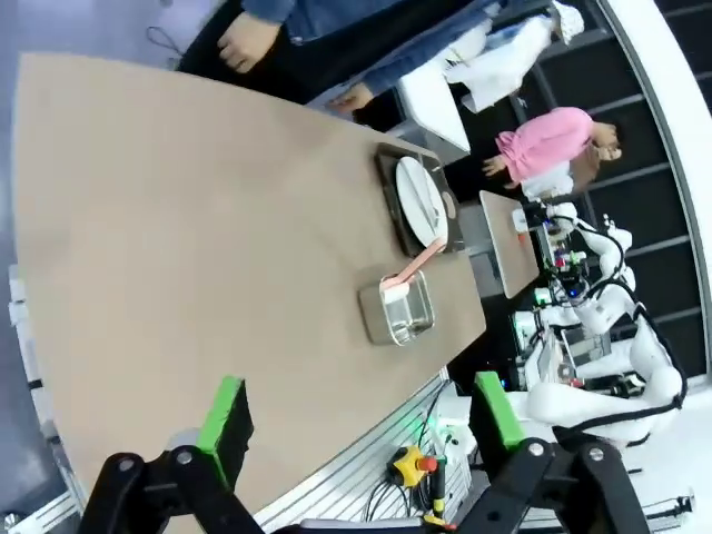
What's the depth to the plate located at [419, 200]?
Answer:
3.3 ft
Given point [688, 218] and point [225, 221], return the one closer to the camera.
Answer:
Point [225, 221]
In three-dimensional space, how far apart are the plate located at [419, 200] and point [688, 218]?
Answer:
14.6 ft
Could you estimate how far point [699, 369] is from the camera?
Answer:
11.9 ft
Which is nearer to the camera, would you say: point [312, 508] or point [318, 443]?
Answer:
Point [318, 443]
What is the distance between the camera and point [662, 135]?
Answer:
11.4 ft
